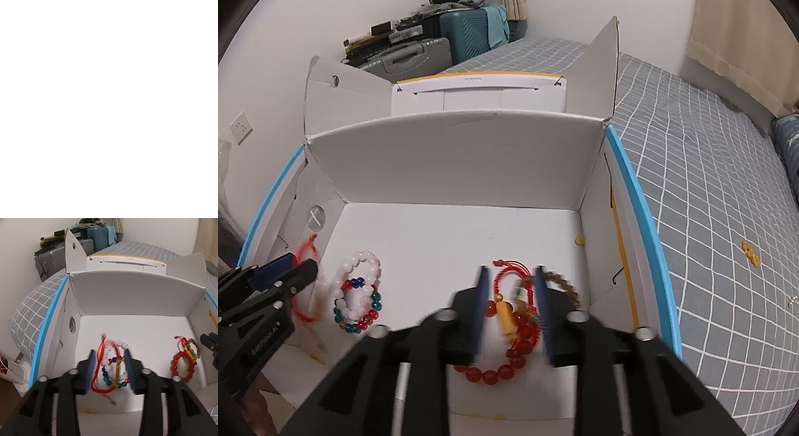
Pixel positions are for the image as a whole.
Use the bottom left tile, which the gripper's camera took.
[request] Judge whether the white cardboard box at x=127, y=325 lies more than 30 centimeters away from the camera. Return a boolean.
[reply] false
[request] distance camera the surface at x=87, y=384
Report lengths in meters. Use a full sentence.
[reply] The surface at x=87, y=384 has a depth from the camera of 0.071 meters.
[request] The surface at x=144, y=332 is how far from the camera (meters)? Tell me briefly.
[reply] The depth of the surface at x=144, y=332 is 0.231 meters.
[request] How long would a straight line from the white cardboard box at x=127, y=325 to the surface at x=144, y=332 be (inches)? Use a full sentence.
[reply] Taking depth into account, the white cardboard box at x=127, y=325 and the surface at x=144, y=332 are 1.7 inches apart.
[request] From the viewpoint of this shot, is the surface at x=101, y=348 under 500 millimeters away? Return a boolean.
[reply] true
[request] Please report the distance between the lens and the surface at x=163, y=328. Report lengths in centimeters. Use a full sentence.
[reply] Seen from the camera, the surface at x=163, y=328 lies at a depth of 23.6 centimeters.
